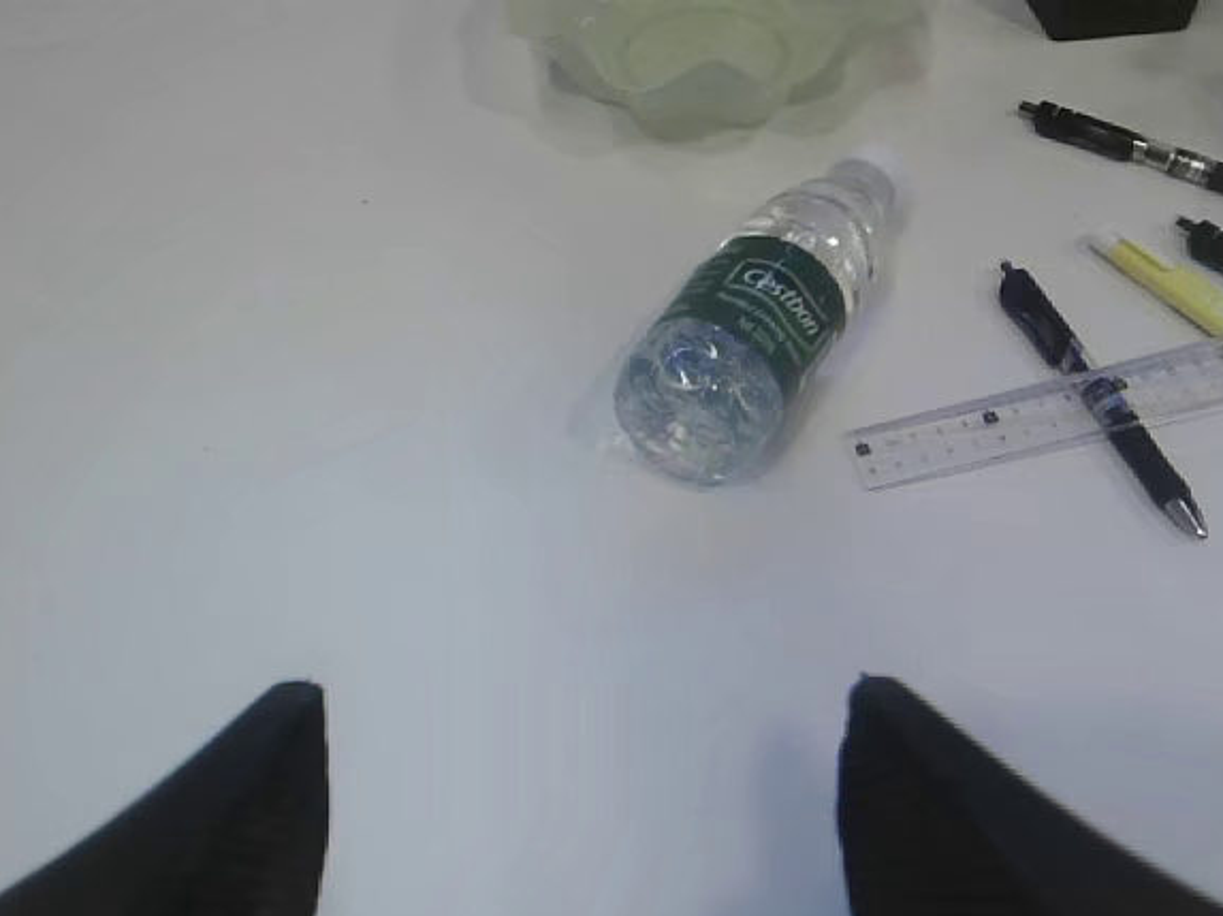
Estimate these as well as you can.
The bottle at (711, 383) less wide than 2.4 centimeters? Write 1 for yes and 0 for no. 0
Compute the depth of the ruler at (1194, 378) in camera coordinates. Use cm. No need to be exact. Roughly 41 centimeters
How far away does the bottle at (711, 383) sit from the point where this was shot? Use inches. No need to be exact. Roughly 15 inches
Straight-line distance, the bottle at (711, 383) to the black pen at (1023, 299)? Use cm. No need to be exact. Roughly 16 centimeters
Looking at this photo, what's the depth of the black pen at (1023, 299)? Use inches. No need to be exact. Roughly 18 inches
